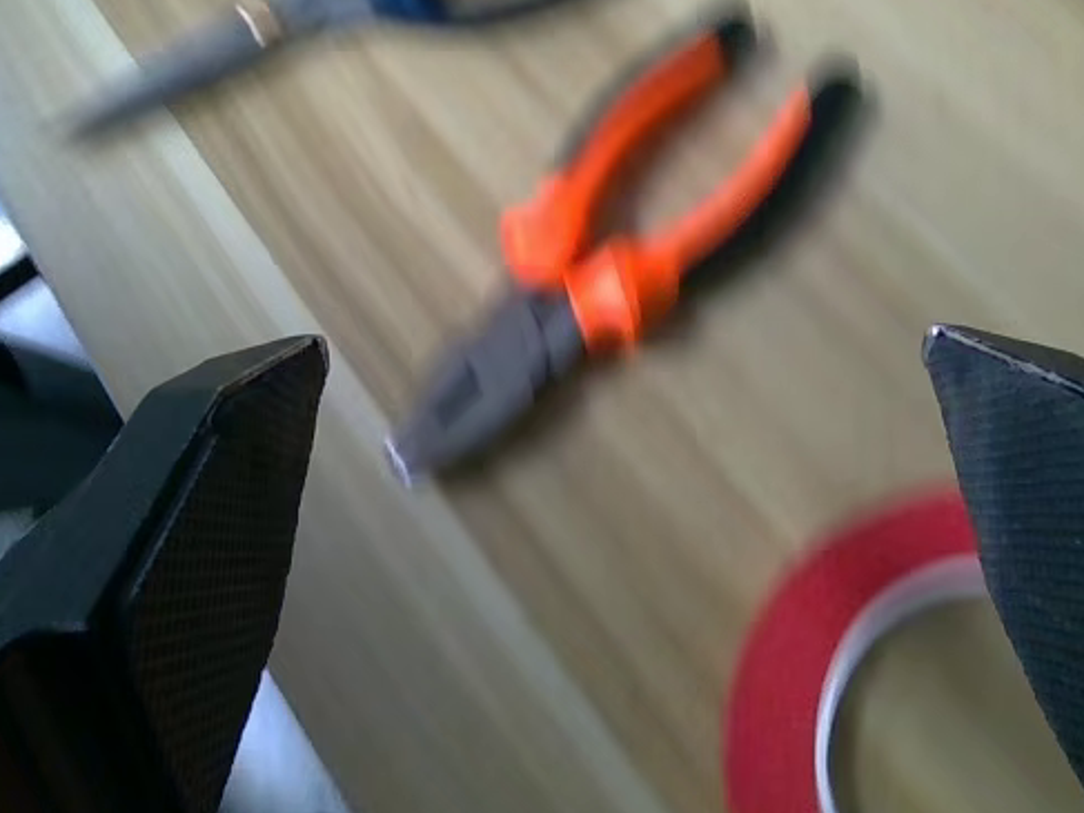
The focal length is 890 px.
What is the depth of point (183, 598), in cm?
6.4
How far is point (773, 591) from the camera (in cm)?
18.1
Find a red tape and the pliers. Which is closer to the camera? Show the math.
Red tape: at (764, 762), depth ~ 16.8 cm
Pliers: at (582, 299), depth ~ 20.2 cm
Depths: 16.8 < 20.2
Closer: red tape
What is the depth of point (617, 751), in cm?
17.3
